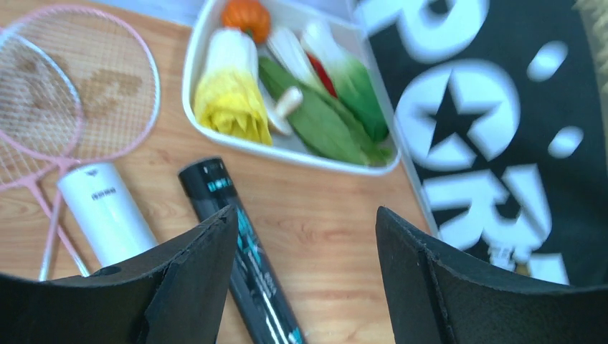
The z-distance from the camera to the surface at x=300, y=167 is 53.3cm.
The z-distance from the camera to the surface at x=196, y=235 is 10.2cm.
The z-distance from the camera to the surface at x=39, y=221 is 38.5cm.
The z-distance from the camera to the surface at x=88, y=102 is 43.5cm.
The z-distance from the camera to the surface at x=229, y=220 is 12.8cm.
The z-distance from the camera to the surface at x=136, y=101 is 46.1cm.
